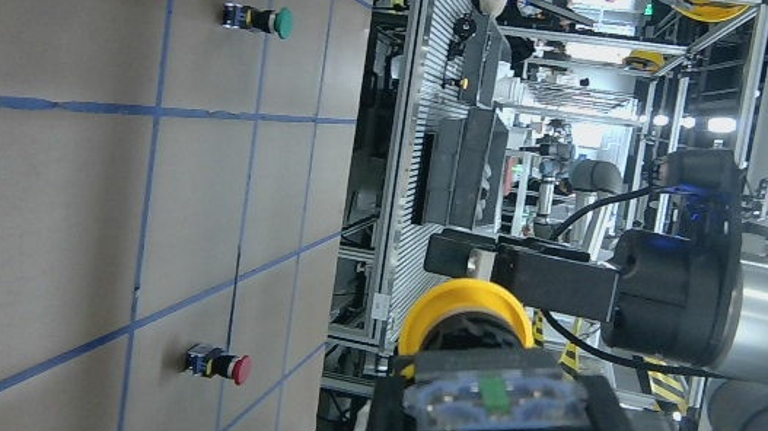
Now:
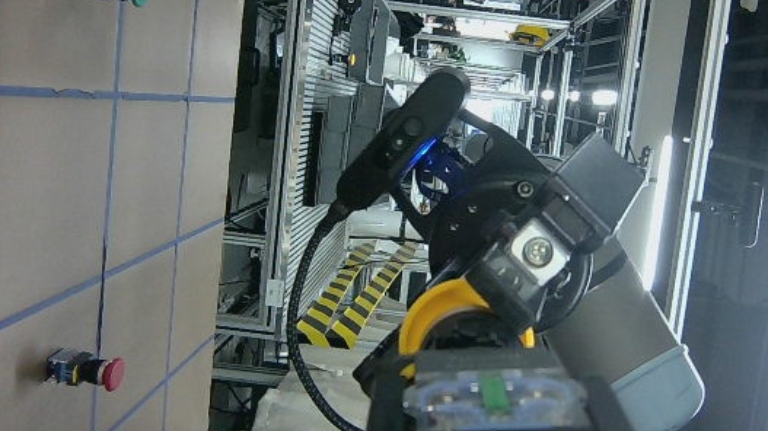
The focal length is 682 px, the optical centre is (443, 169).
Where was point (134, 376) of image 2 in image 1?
[257, 373]
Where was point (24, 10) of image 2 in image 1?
[188, 43]
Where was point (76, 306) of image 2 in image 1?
[213, 305]
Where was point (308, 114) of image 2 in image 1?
[420, 135]
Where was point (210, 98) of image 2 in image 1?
[335, 120]
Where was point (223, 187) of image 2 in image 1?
[341, 203]
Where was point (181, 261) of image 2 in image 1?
[302, 270]
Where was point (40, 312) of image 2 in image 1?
[184, 309]
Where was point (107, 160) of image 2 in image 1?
[245, 175]
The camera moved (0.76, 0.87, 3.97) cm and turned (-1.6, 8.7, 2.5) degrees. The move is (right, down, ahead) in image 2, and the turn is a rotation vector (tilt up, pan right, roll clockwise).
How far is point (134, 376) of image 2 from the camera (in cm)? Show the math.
In image 1: (257, 373)
Lens distortion: small
Corrected for the turn = (257, 373) rotated by (1.6, -8.7, -2.5) degrees = (151, 373)
Shift in x = 151 - 134 = 17 px
Pixels from centre = 151 - 443 = -292 px
Depth = (focal length * move right - pixels from centre * move ahead) / shift = (682 * 0.76 - (-292) * 3.97) / 17 = (518.32 - (-1159.24)) / 17 = 1677.56 / 17 = 98.7 cm
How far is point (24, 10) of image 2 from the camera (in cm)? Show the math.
In image 1: (188, 43)
Lens distortion: small
Corrected for the turn = (188, 43) rotated by (1.6, -8.7, -2.5) degrees = (54, 28)
Shift in x = 54 - 24 = 30 px
Pixels from centre = 54 - 443 = -389 px
Depth = (focal length * move right - pixels from centre * move ahead) / shift = (682 * 0.76 - (-389) * 3.97) / 30 = (518.32 - (-1544.33)) / 30 = 2062.65 / 30 = 68.8 cm
